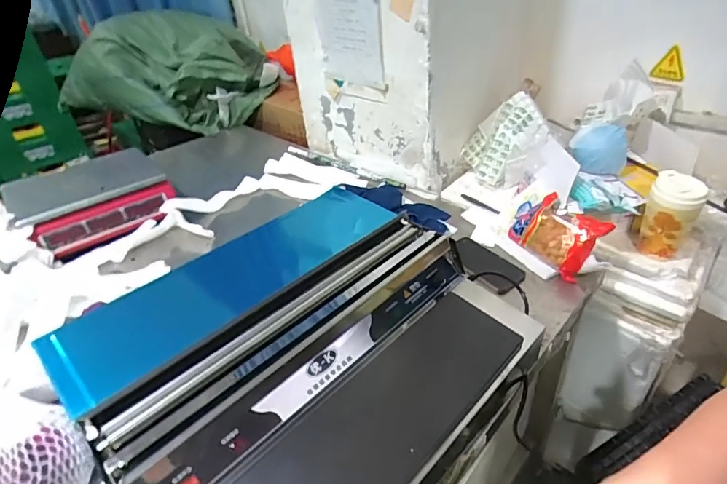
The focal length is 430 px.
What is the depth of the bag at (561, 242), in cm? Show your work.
Edge pixels: (520, 204), (589, 256)
Physical size ~ 16.8 cm
Size in the image = sqrt((589 - 520)**2 + (256 - 204)**2) = 86 px
Distance = focal length * physical size / size in the image = 430 * 16.8 / 86 = 84.0 cm
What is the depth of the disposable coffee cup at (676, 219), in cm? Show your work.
Edge pixels: (684, 174), (658, 257)
Physical size ~ 16.1 cm
Size in the image = sqrt((684 - 658)**2 + (257 - 174)**2) = 87 px
Distance = focal length * physical size / size in the image = 430 * 16.1 / 87 = 79.6 cm
